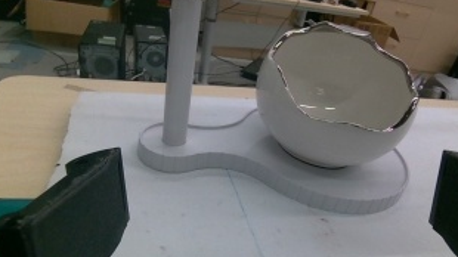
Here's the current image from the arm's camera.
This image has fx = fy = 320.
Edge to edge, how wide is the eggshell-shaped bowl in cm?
13 cm
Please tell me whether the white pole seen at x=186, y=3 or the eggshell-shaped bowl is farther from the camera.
The eggshell-shaped bowl
